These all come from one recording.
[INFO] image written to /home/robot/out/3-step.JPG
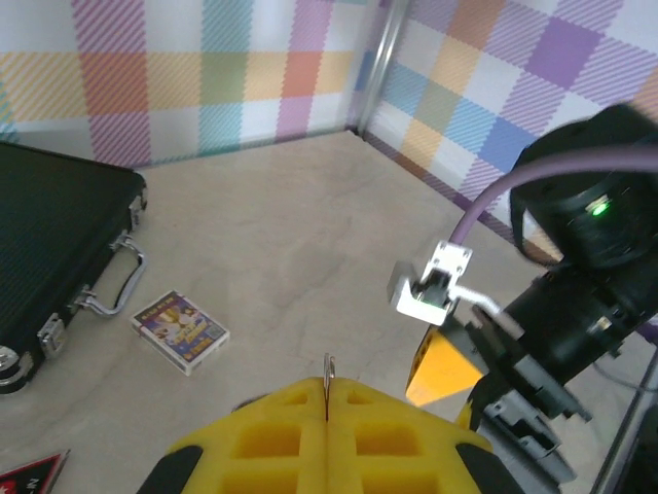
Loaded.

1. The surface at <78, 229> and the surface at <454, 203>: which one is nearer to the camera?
That would be the surface at <78, 229>.
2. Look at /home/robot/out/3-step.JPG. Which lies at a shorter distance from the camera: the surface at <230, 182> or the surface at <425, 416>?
The surface at <425, 416> sits closer.
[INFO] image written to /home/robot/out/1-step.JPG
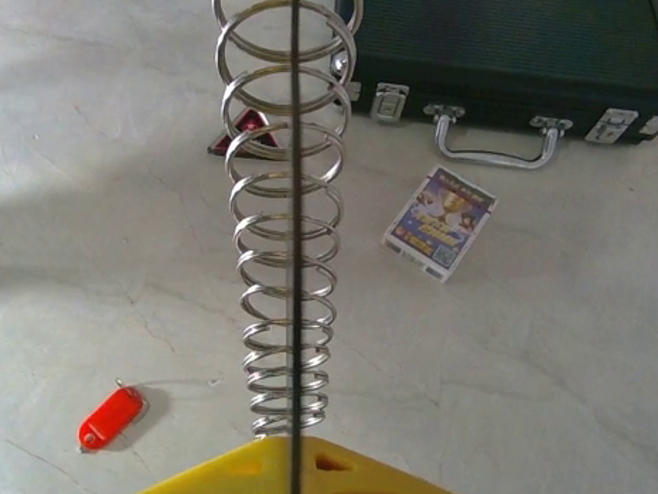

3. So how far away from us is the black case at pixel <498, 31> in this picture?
It's 49.9 cm away.
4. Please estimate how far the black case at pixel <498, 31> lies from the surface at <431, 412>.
About 32.8 cm.
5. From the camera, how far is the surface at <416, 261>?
Somewhere near 44.1 cm.
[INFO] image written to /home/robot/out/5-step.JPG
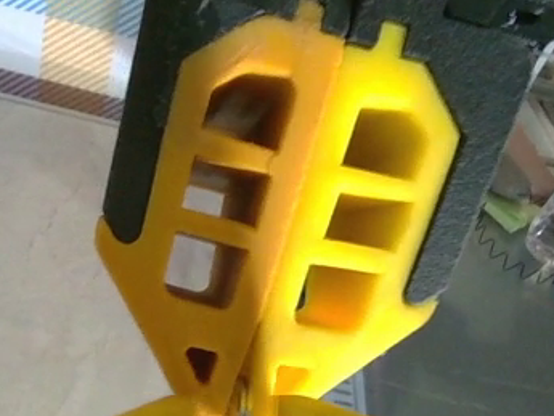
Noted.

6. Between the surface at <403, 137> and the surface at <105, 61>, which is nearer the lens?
The surface at <403, 137>.
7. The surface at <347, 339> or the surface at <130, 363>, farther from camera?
I think the surface at <130, 363>.
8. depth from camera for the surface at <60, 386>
48.3 cm from the camera.
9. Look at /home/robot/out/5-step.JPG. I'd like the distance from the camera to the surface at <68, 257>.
Roughly 57.6 cm from the viewpoint.
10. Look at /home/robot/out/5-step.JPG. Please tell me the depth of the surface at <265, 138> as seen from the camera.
About 8.7 cm from the camera.
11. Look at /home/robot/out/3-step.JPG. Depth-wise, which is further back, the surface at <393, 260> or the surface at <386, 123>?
Farther: the surface at <386, 123>
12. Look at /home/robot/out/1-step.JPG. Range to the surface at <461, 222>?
Somewhere near 46.0 cm.
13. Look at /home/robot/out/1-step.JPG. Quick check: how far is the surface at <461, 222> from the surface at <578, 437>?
It's about 17.9 cm.
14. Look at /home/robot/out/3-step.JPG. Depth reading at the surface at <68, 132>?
The depth is 57.1 cm.
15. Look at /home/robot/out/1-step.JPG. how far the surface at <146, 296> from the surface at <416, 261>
Around 21.1 cm, point to point.
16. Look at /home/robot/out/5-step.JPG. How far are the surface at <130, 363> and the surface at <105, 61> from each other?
Roughly 41.4 cm.
